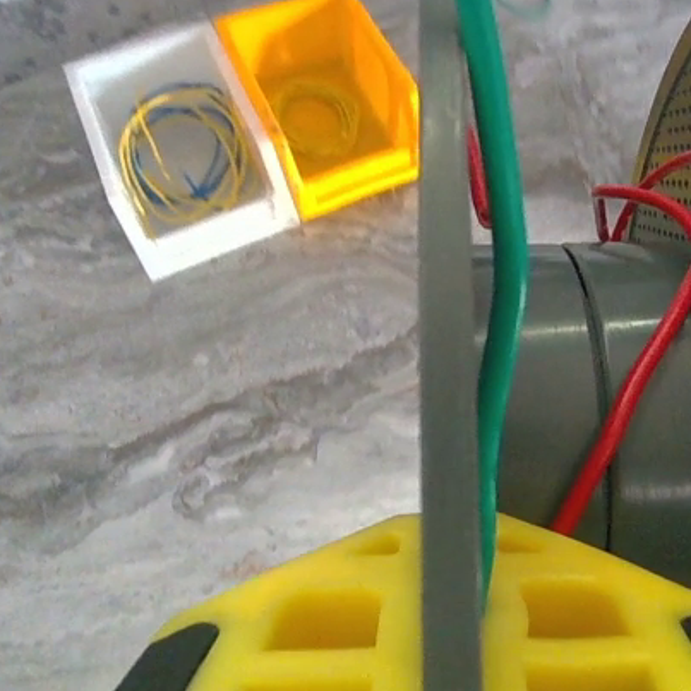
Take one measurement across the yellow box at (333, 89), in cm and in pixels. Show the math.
True size: about 12.1 cm
Opposite edges: (262, 122), (398, 61)
Apparent size = sqrt((398 - 262)^2 + (122 - 61)^2) = 149 px
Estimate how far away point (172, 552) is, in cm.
44.7
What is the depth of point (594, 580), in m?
0.07
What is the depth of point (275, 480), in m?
0.47
